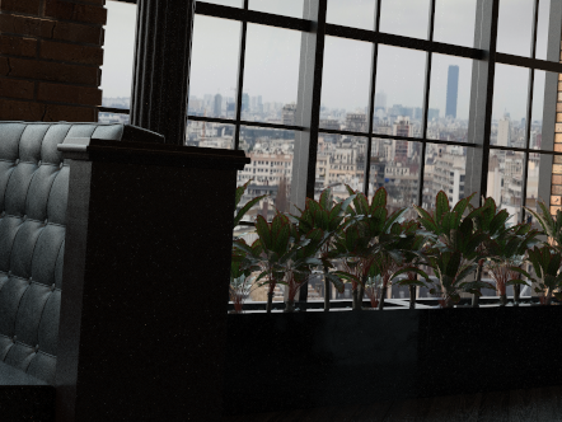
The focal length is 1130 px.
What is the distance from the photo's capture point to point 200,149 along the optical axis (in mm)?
3097

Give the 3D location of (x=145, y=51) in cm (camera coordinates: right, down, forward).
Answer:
(-47, -56, 400)

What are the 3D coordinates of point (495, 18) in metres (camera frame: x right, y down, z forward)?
(1.25, -1.13, 6.50)

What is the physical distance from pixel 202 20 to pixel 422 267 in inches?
76.1

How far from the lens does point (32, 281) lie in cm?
337

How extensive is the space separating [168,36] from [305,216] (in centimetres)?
168

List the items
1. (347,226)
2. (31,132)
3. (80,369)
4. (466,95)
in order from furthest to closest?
(466,95), (347,226), (31,132), (80,369)

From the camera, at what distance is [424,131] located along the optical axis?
635cm

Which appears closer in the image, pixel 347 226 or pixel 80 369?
pixel 80 369

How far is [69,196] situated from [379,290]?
3420 millimetres

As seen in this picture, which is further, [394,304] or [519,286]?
[519,286]

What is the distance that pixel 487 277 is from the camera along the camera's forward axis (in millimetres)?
6702

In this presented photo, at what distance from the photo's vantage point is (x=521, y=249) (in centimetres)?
640

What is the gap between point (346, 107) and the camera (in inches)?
239

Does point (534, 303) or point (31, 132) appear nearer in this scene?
point (31, 132)

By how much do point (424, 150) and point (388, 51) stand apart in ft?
1.99

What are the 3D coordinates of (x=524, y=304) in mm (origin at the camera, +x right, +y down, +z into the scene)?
(1341, 517, 6135)

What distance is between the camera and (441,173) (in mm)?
6453

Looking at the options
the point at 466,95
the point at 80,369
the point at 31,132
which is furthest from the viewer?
the point at 466,95

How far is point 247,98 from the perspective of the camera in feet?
18.8

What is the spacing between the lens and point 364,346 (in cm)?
549

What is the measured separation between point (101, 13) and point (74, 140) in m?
2.17

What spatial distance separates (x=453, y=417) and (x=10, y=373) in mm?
2655
